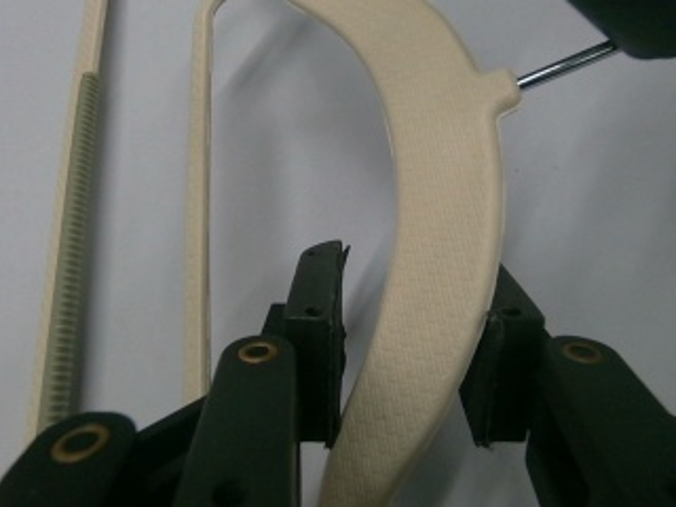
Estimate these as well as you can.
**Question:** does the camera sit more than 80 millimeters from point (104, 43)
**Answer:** yes

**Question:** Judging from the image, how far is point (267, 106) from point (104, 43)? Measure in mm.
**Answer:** 80 millimeters

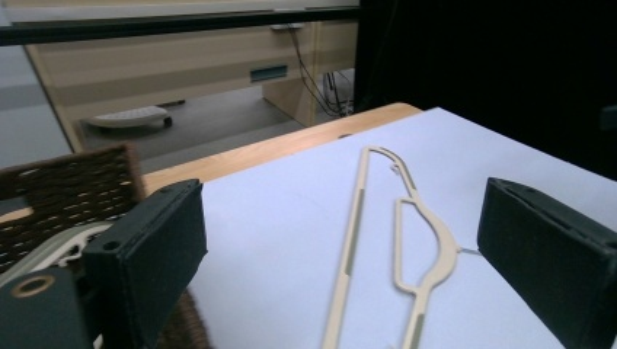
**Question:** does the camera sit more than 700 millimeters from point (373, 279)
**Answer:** no

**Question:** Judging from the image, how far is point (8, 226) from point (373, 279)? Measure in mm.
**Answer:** 348 millimeters

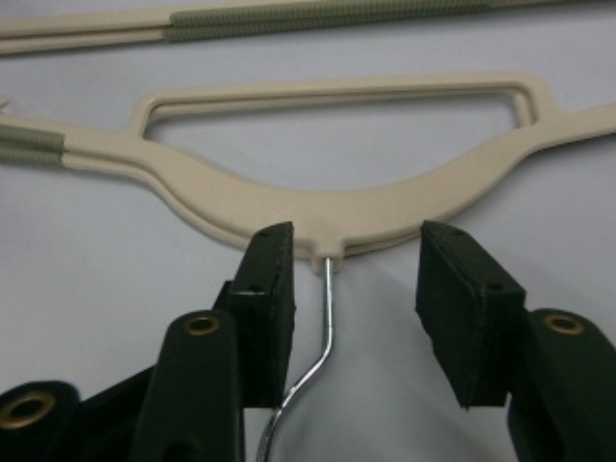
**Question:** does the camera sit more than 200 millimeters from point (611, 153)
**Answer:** no

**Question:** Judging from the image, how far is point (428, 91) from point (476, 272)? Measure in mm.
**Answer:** 108 millimeters

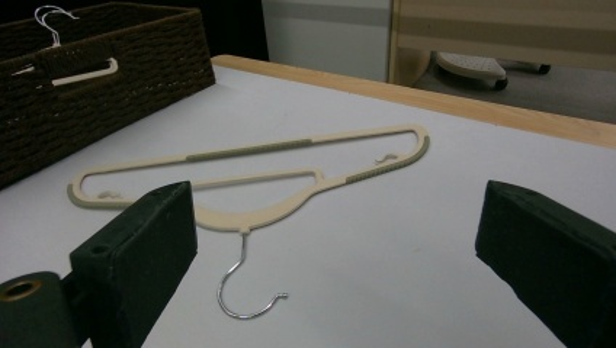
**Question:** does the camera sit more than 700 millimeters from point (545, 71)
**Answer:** yes

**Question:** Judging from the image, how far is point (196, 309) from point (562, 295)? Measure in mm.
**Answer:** 224 millimeters

